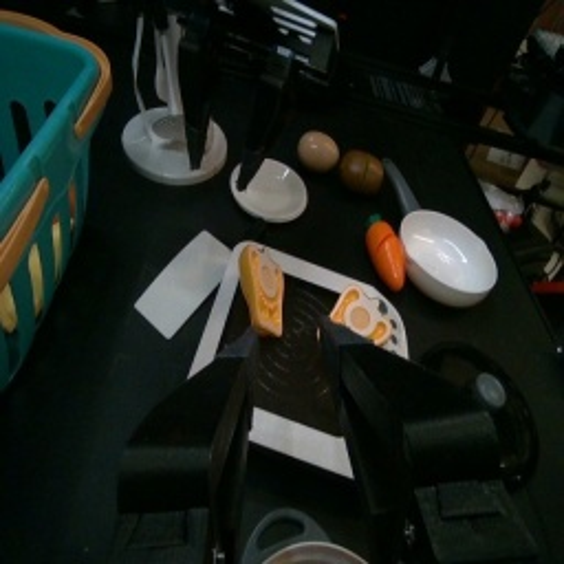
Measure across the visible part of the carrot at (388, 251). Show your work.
Real size ~ 3.8 cm
Edge pixels: (370, 258), (401, 247)
Size in pixels = sqrt((401 - 370)**2 + (258 - 247)**2) = 33 px
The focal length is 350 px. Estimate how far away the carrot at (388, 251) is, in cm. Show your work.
Distance from the camera = focal length * real size / size in pixels = 350 * 3.8 / 33 = 40.3 cm
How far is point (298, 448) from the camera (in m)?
0.276
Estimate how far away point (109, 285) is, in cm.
34.5
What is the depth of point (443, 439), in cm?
7.2
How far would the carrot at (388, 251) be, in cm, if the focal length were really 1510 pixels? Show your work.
Distance from the camera = focal length * real size / size in pixels = 1510 * 3.8 / 33 = 173.9 cm
